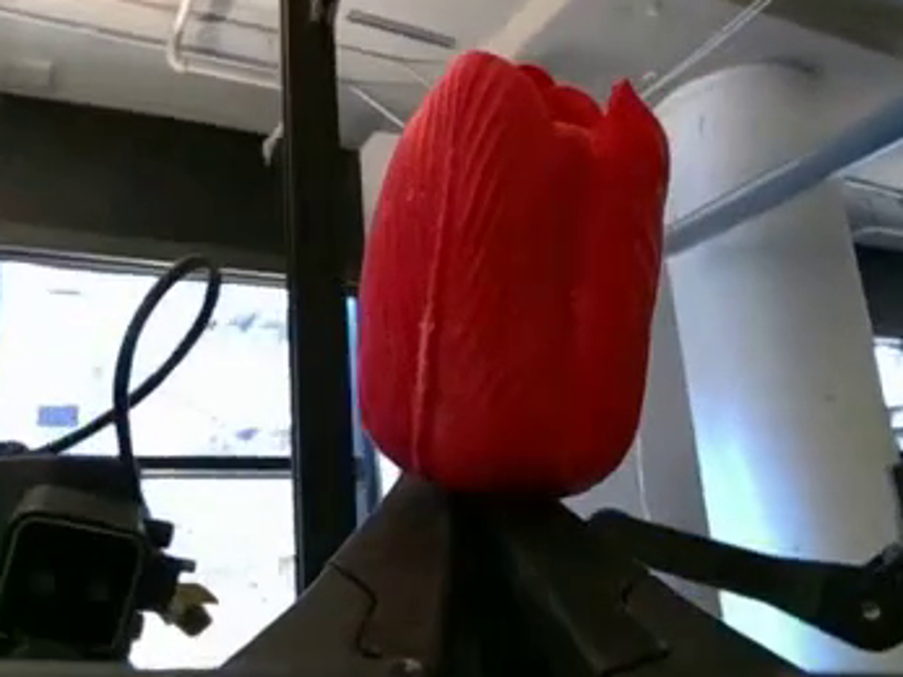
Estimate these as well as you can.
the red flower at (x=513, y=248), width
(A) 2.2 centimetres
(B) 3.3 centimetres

B

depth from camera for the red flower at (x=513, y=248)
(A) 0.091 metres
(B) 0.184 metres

A

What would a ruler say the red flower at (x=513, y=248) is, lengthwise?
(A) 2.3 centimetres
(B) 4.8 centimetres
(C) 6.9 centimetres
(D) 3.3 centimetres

B

